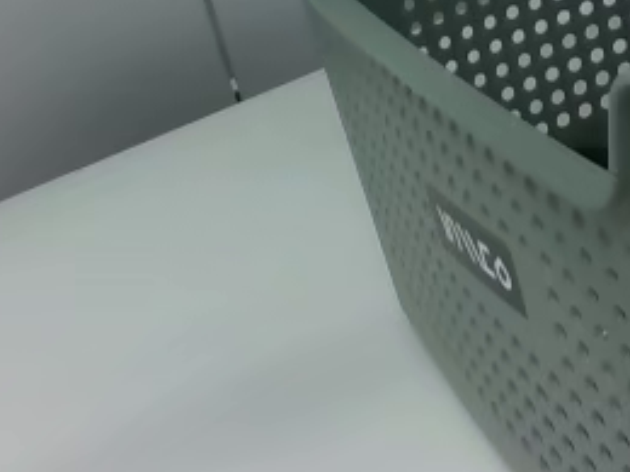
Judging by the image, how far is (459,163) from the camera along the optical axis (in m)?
0.375

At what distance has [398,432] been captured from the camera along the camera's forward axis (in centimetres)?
50.6

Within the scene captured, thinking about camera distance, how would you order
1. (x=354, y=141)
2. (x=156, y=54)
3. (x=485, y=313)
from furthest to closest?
(x=156, y=54), (x=354, y=141), (x=485, y=313)

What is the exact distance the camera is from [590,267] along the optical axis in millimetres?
323

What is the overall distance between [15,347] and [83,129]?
265 millimetres

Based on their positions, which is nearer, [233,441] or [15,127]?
[233,441]

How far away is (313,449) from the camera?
0.512 m

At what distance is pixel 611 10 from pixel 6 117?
0.401 meters

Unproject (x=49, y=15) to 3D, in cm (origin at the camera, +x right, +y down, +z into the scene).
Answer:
(-15.1, -12.6, 82.9)

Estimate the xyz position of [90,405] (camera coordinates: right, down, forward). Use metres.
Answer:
(-0.086, 0.065, 0.572)

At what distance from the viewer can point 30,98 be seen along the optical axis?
2.782 ft

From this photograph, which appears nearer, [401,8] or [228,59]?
[401,8]

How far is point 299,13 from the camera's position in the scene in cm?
86.2

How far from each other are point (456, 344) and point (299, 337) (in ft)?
0.401

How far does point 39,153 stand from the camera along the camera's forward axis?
86.4 centimetres

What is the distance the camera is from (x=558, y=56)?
0.581 m

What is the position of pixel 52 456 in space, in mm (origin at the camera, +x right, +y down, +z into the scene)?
(-97, 81, 551)

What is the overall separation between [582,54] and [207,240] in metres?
0.187

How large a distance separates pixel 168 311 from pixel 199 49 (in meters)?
0.282

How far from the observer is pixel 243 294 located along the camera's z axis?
61.0 cm

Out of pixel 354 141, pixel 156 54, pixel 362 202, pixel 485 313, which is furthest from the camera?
pixel 156 54

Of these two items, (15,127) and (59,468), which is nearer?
(59,468)

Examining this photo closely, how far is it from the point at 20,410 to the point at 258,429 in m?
0.109
